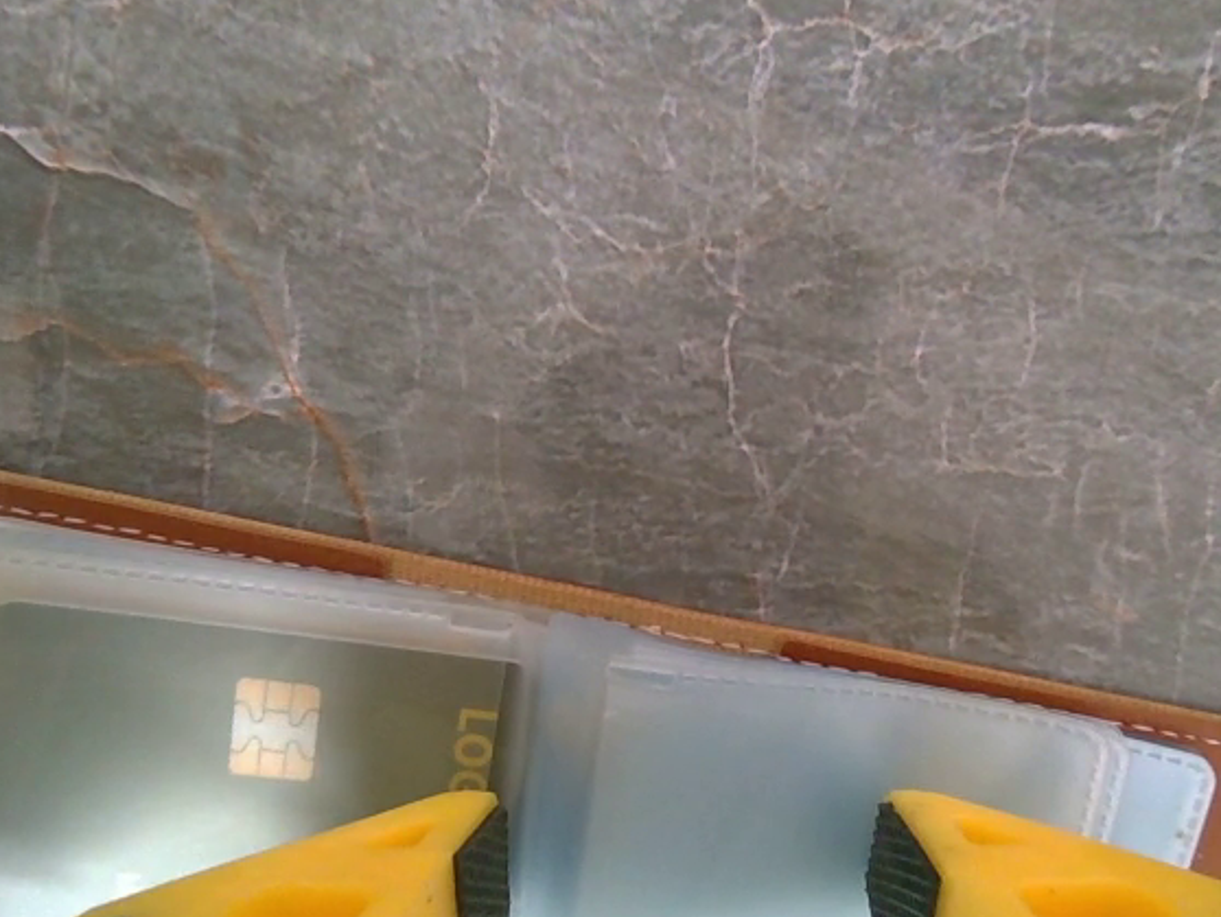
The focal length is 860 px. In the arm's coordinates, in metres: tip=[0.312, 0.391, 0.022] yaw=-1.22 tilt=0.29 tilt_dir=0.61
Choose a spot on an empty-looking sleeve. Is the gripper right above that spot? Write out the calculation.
Empty-looking sleeve: pixel (836, 819)
Where the gripper would land: (694, 826)
Gap right in the image ≈ 0.016 m
Gap up in the image ≈ 0.003 m
Image right, in the arm's axes = (cos(yaw), sin(yaw)) = (cos(-1.22), sin(-1.22)) = (0.344, -0.939)
Image up, in the arm's axes = (-sin(yaw), cos(yaw)) = (0.939, 0.344)
Move = gap right * image right + gap up * image up = 0.016 * (0.344, -0.939) + 0.003 * (0.939, 0.344) = (0.008, -0.014) m
New position = tip + move = (0.312, 0.391) + (0.008, -0.014) = (0.320, 0.377) m
Distance to move = sqrt(0.008^2 + (-0.014)^2) = 0.016 m
Lined up (within 0.02 m)? 0.016 < 0.02, so yes
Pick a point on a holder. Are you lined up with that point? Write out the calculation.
Holder: pixel (1208, 753)
Where the gripper would land: (694, 826)
Gap right in the image ≈ 0.056 m
Gap up in the image ≈ 0.008 m
Image right, in the arm's axes = (cos(yaw), sin(yaw)) = (cos(-1.22), sin(-1.22)) = (0.344, -0.939)
Image up, in the arm's axes = (-sin(yaw), cos(yaw)) = (0.939, 0.344)
Move = gap right * image right + gap up * image up = 0.056 * (0.344, -0.939) + 0.008 * (0.939, 0.344) = (0.027, -0.050) m
New position = tip + move = (0.312, 0.391) + (0.027, -0.050) = (0.339, 0.341) m
Distance to move = sqrt(0.027^2 + (-0.050)^2) = 0.057 m
Lined up (within 0.02 m)? 0.057 >= 0.02, so no
